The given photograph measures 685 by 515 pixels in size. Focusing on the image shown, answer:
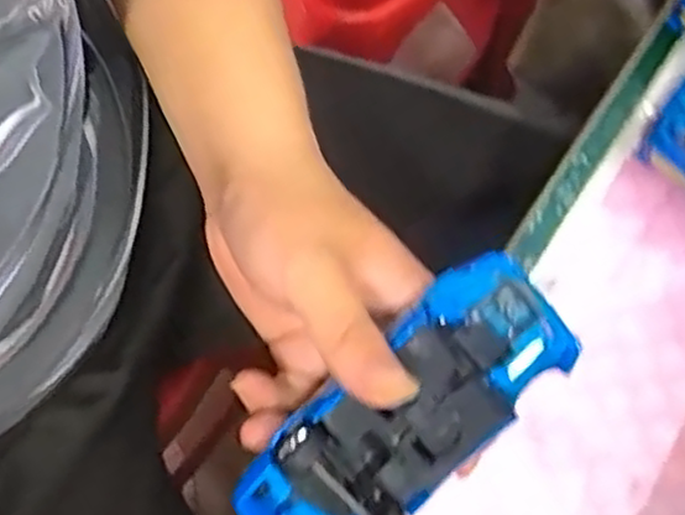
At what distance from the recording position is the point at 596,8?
1.172 meters

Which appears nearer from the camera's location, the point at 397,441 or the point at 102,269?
the point at 397,441

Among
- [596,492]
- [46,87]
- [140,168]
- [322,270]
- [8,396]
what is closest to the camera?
[322,270]

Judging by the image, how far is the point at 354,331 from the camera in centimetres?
26.9

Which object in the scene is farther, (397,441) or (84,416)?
(84,416)

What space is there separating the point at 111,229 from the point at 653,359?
0.273 metres

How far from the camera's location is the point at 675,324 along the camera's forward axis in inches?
15.06

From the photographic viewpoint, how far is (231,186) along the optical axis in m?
0.317

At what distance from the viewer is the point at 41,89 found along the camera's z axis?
315 millimetres

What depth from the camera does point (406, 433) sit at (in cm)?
28.6

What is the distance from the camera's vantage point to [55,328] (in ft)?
1.305

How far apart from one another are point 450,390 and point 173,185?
0.219 metres

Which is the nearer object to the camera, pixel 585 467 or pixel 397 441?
pixel 397 441

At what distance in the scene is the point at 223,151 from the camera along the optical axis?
32.7 cm

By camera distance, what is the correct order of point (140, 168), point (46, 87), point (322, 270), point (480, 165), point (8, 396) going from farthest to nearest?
point (480, 165), point (140, 168), point (8, 396), point (46, 87), point (322, 270)

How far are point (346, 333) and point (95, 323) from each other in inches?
8.00

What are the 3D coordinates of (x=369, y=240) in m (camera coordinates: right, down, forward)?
(0.010, -0.006, 0.304)

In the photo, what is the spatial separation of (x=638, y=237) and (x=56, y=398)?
302 mm

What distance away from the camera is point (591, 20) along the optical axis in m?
1.175

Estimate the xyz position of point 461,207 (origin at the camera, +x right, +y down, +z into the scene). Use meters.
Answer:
(0.075, -0.032, 0.514)

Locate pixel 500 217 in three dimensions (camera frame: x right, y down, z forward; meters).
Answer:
(0.098, -0.025, 0.509)

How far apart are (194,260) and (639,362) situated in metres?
0.234

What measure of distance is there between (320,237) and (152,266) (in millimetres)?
171
